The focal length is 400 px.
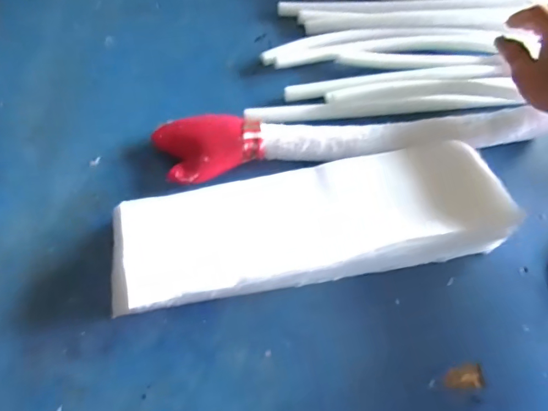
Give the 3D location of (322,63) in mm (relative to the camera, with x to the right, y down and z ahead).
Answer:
(54, -160, 451)

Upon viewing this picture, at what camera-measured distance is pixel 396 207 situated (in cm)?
33.7

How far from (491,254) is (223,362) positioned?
0.830 ft

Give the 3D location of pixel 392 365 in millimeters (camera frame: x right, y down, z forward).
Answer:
(95, 129, 322)

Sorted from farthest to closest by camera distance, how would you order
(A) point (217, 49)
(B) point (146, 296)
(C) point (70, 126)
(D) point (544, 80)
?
(A) point (217, 49)
(C) point (70, 126)
(D) point (544, 80)
(B) point (146, 296)

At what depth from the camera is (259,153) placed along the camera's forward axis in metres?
0.381

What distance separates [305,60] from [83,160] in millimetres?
258

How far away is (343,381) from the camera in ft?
1.046

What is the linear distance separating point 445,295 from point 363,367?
0.312ft

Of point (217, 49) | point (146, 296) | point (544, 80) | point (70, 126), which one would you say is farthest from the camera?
point (217, 49)

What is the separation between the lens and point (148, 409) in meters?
0.310

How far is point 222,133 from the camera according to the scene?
0.379 metres

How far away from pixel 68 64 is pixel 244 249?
0.318 metres

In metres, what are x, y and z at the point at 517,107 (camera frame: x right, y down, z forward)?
(0.236, -0.095, 0.389)

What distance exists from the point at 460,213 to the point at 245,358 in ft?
0.699

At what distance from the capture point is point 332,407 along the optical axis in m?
0.309

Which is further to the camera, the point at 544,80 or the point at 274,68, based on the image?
the point at 274,68

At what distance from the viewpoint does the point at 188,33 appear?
1.581 ft

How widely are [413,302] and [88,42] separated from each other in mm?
461

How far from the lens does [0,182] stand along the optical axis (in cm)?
39.6

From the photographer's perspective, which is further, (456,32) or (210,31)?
(210,31)

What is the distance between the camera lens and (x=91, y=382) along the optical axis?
1.046 feet
